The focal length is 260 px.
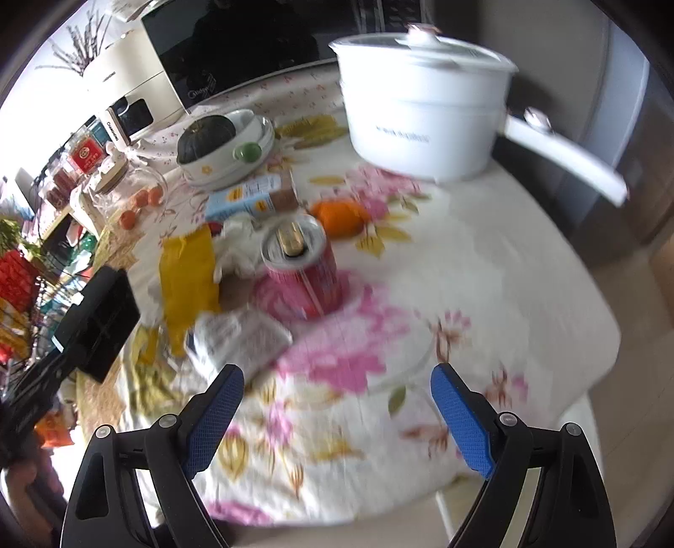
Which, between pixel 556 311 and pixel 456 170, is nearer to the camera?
pixel 556 311

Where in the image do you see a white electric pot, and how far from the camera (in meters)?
[421,122], 0.223 meters

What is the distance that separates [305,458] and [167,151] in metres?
0.599

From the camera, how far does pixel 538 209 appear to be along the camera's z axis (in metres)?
0.264

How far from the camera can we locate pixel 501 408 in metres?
0.177

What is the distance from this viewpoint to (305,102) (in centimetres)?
40.1

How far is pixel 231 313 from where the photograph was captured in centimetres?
21.8

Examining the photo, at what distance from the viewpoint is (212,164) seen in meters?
0.307

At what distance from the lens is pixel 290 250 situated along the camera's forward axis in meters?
0.176

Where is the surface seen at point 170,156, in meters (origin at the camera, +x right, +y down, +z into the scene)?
(-0.363, -0.302, 0.413)

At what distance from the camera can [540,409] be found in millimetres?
166

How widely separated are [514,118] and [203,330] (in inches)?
16.38

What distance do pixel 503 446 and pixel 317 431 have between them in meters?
0.168

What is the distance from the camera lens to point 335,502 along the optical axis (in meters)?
0.164

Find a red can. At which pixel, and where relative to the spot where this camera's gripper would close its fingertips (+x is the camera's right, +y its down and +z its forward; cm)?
(308, 270), offset (-2.2, -5.4, 4.5)

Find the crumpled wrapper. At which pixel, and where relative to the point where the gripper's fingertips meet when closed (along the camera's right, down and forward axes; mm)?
[240, 342], offset (-88, 4, 87)

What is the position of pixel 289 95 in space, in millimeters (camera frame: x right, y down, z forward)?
(-92, -378, 374)

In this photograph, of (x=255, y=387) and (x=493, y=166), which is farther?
(x=493, y=166)

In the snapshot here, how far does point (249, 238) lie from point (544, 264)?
32.8 cm

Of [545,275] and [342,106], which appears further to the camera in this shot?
[342,106]
